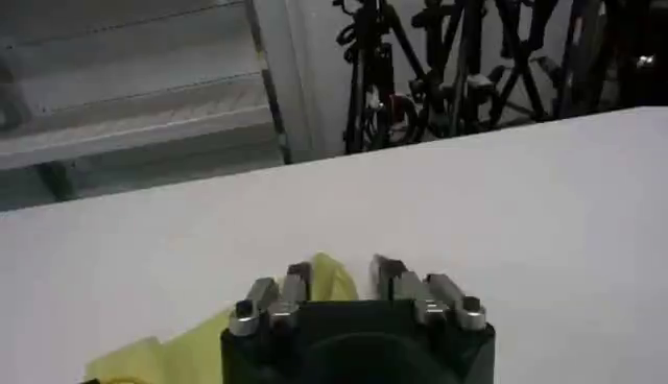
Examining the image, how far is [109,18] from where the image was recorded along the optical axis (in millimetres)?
997

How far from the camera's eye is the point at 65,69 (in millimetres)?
1050

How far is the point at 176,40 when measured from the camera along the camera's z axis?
1023 millimetres

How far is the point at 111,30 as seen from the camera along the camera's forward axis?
101.6 centimetres

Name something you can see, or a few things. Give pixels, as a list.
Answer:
- shirt [328, 280]

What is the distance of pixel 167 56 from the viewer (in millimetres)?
1036

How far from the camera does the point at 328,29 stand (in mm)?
1183

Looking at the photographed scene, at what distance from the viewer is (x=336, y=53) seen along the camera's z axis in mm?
1202

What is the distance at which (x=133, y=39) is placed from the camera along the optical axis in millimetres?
1027
